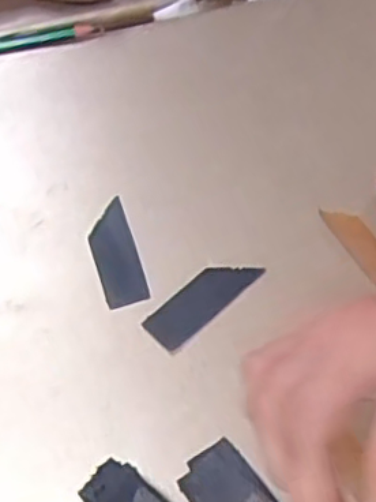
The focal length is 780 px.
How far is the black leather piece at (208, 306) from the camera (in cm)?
39.9
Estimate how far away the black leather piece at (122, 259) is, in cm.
42.1
